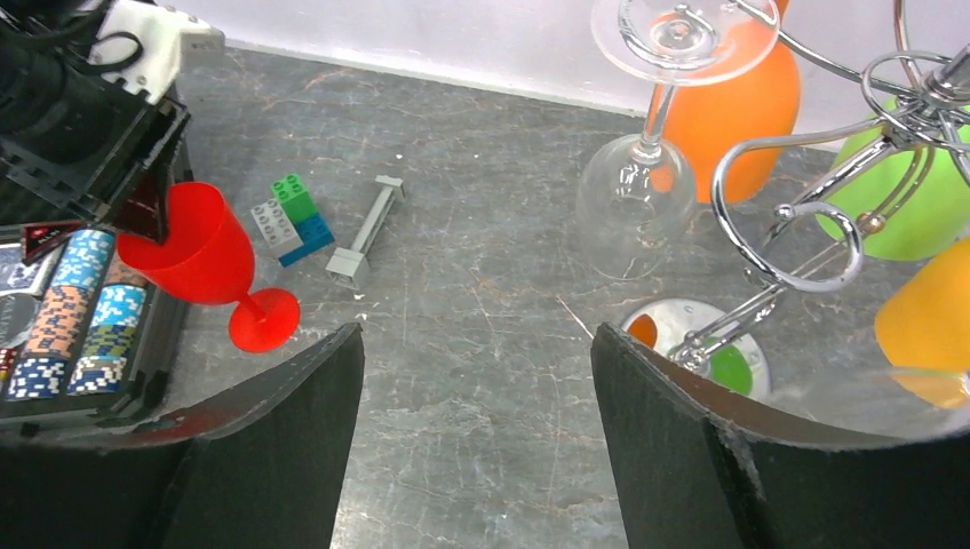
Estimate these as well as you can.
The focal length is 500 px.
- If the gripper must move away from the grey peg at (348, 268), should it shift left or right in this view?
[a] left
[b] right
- b
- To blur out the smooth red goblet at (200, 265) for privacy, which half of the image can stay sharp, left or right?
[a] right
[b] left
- a
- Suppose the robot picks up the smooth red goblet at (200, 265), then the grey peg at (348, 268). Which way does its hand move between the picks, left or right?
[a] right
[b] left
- a
